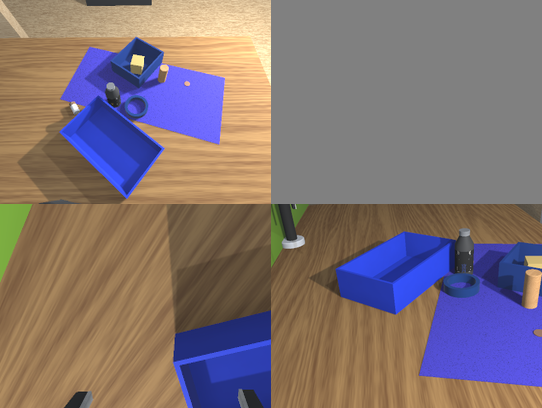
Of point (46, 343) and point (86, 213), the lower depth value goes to point (86, 213).
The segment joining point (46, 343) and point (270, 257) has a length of 36.5 centimetres.
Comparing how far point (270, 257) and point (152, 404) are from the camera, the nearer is point (270, 257).
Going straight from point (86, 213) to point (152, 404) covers 31.9 centimetres.
